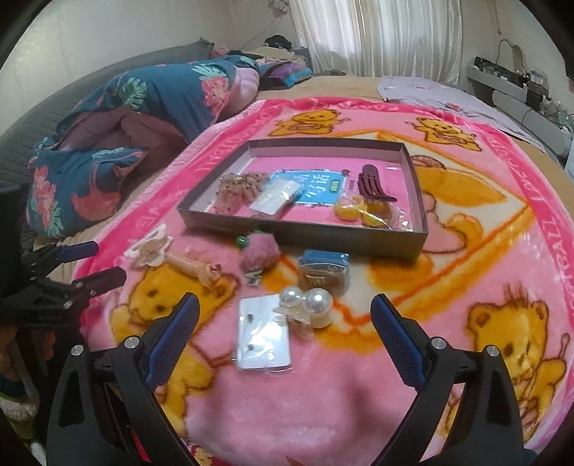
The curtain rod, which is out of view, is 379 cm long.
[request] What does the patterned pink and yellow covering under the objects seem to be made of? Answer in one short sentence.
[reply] It seems to be made of fabric.
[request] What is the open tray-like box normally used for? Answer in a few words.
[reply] holding small items
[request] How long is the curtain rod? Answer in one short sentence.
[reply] The curtain rod is 379 cm long.
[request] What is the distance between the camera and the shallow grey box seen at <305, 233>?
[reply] 22.1 cm.
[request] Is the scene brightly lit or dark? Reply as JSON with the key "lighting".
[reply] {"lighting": "bright"}
